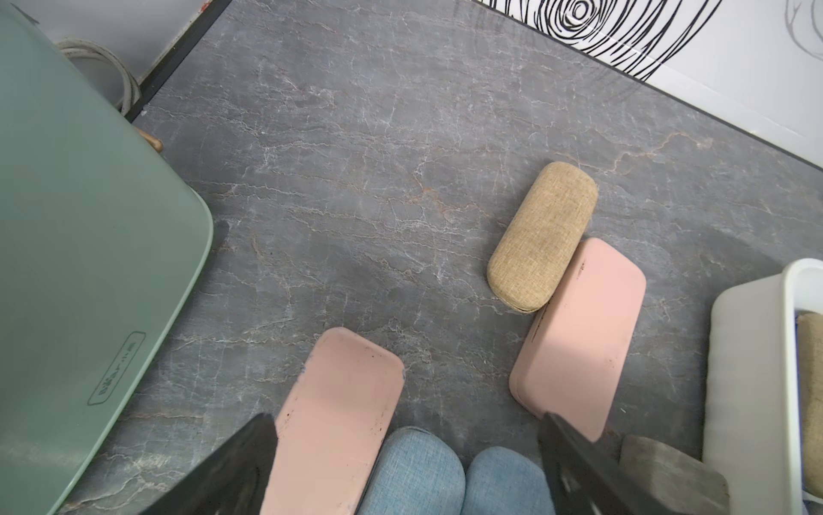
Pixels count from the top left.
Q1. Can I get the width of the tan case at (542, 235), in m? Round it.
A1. That'd be about 0.06 meters.

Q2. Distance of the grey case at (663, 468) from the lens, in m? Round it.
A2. Looks like 0.22 meters.

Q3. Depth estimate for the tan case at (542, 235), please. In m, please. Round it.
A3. It's roughly 0.26 meters from the lens.

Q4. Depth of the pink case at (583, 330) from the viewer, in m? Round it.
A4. Somewhere near 0.24 meters.

